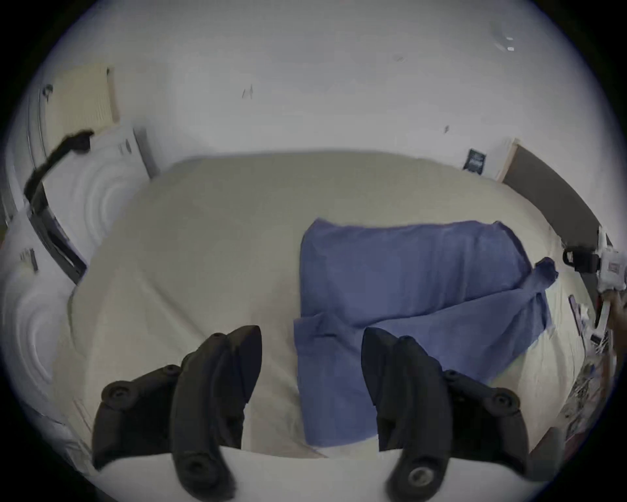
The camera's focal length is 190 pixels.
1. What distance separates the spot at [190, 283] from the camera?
Its depth is about 27.5cm.
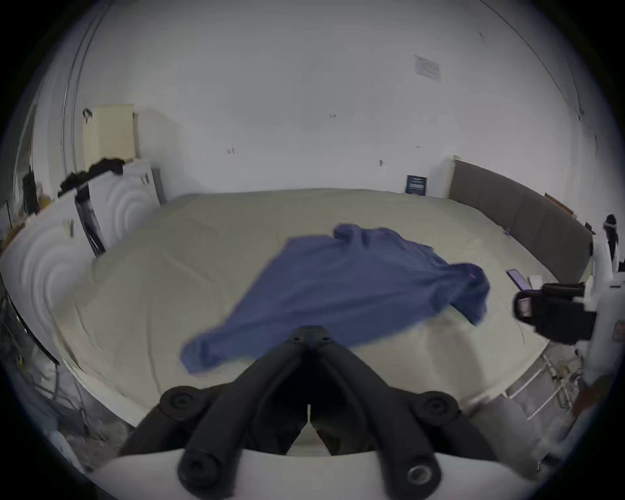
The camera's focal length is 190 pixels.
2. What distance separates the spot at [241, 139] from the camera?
Its depth is about 96.0cm.
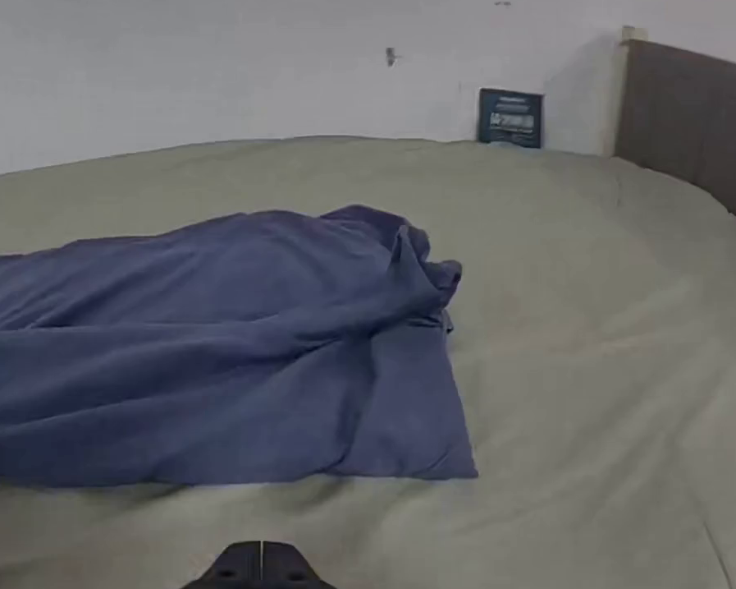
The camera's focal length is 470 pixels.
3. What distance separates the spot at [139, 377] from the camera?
Its depth is about 27.7cm.
